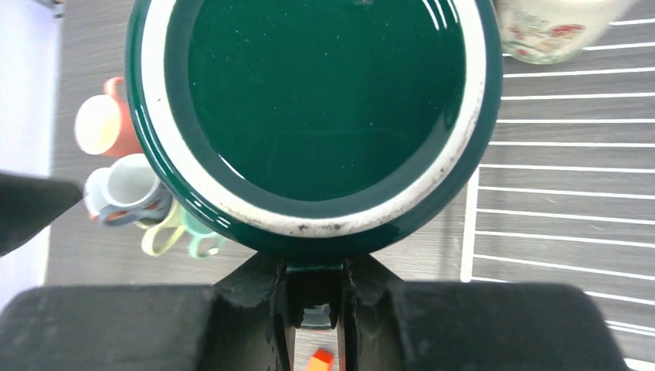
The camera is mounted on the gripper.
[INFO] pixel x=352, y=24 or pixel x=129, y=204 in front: Pixel x=352, y=24.
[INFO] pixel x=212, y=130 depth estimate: 9.5 centimetres.
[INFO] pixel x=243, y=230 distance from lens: 8.9 centimetres.
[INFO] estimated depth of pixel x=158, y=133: 8.8 centimetres.
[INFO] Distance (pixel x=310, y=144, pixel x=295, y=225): 2.4 centimetres.
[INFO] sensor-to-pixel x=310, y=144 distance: 9.7 centimetres.
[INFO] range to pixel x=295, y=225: 8.8 centimetres.
